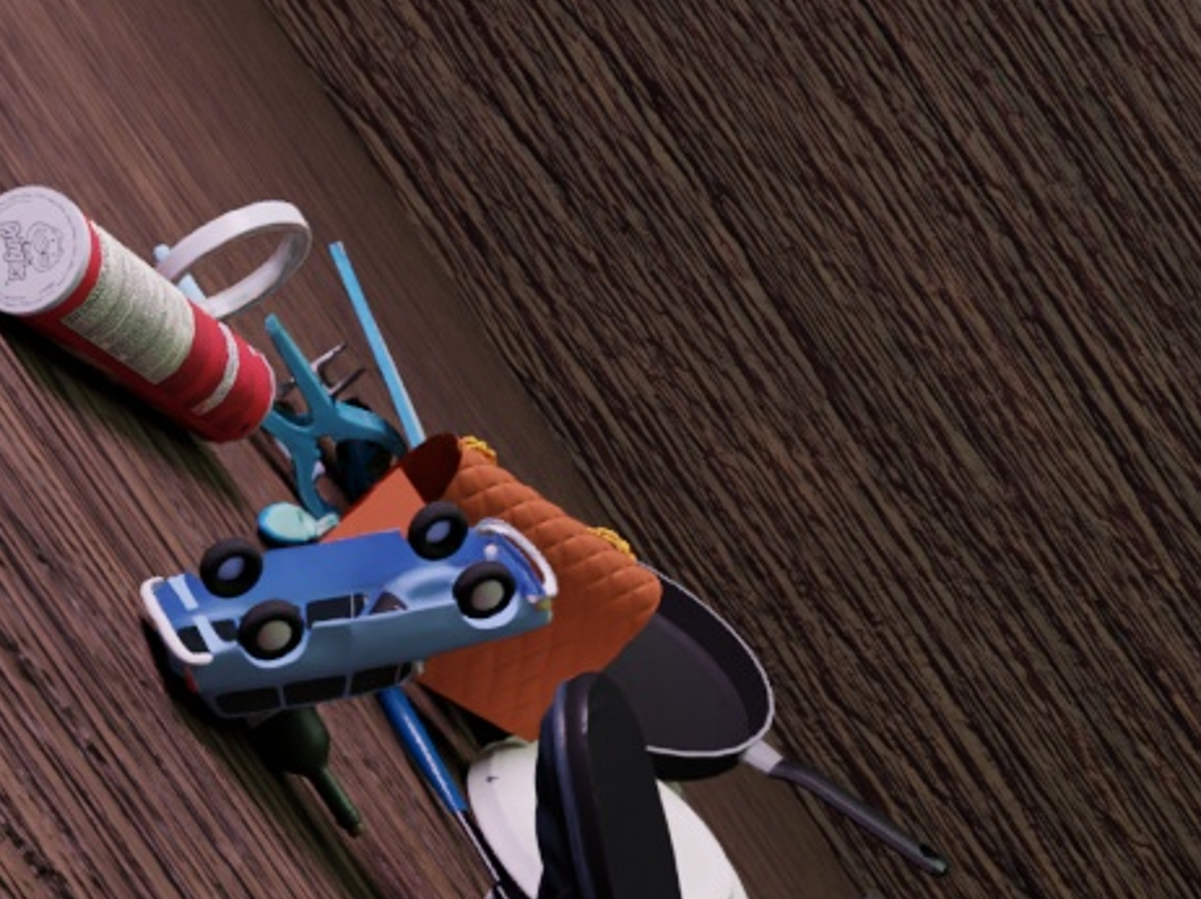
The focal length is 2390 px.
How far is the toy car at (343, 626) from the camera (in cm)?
88.8
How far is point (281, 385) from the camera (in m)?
1.299
